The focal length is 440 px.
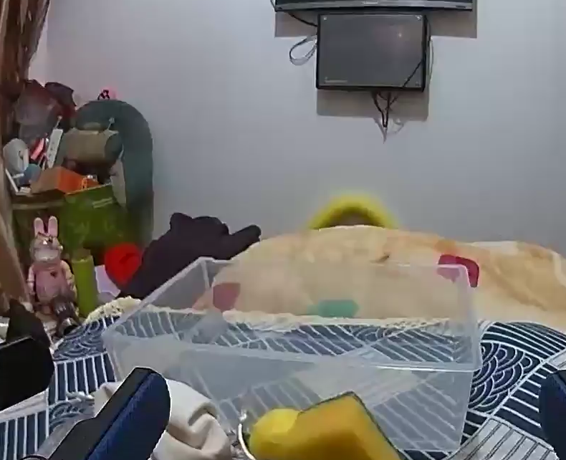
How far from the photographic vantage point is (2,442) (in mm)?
285

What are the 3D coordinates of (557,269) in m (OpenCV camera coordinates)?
(0.554, 0.076, 0.776)

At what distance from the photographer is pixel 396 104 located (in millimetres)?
1526

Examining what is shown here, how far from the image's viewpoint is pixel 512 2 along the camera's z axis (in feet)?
4.215

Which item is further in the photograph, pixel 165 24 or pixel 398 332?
pixel 165 24

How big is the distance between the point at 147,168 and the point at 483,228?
1.377 m

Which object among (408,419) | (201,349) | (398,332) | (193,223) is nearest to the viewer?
(408,419)

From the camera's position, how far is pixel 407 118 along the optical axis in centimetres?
152.7

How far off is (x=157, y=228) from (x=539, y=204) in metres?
1.615

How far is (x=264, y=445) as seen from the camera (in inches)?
9.02

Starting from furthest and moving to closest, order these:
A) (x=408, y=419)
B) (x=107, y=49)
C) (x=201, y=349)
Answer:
1. (x=107, y=49)
2. (x=201, y=349)
3. (x=408, y=419)

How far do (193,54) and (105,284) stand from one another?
3.402ft

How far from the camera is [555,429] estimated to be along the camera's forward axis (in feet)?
0.277

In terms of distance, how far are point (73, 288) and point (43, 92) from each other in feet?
3.878

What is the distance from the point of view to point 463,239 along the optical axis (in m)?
1.562

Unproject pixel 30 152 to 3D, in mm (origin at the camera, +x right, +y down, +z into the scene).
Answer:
(-1174, -363, 1784)

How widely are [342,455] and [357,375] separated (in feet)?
0.177

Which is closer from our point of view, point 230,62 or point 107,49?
point 230,62

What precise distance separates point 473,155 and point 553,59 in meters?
0.479

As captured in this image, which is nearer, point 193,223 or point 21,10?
point 193,223

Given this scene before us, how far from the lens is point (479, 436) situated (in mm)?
243

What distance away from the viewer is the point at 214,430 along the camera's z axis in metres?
0.243

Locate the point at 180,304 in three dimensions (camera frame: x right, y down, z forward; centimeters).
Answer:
(-9.3, 6.5, 38.6)
